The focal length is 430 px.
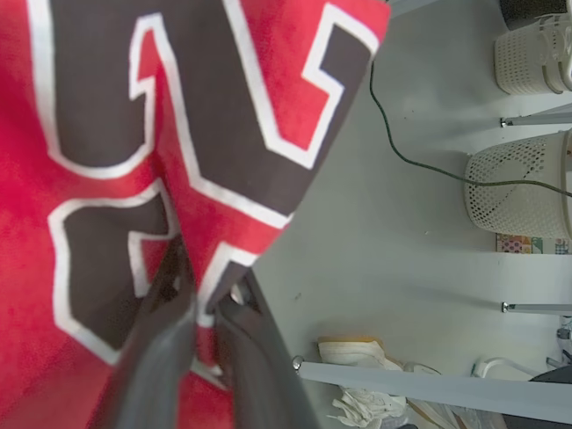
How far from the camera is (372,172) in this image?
113.5 centimetres

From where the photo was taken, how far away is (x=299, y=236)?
3.064 feet

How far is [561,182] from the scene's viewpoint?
1.35 metres

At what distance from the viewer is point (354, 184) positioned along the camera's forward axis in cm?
108.1

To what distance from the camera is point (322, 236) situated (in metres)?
0.99

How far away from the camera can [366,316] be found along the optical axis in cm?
112.1

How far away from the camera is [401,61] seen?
4.057ft
